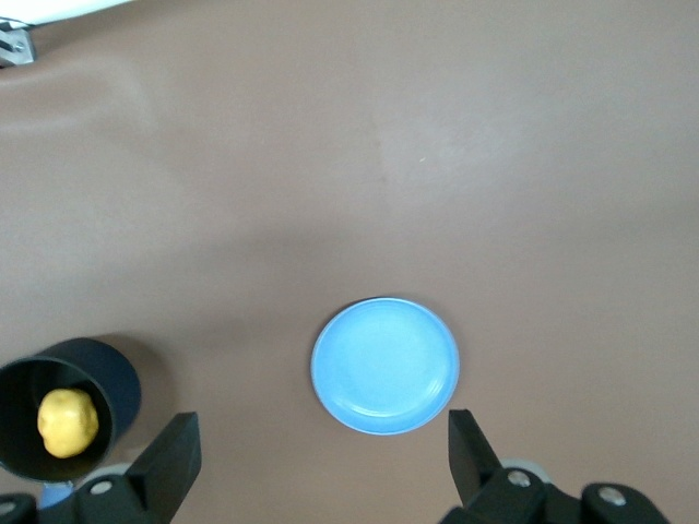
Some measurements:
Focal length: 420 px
**Does the light-blue plate located at 384,362 need a smaller clear spot on the shelf than the yellow potato before the robot sets it down?**
no

**Would a photo of the light-blue plate located at 384,362 taken from the same distance as one of the yellow potato show it larger?**
yes

**Imagine arms parked at each side of the frame. Which arm, left or right, would need to stretch more to reach the yellow potato?**
right

**Tapping the yellow potato on its left edge sends it which way, away from the centre or toward the centre of the image?**
toward the centre

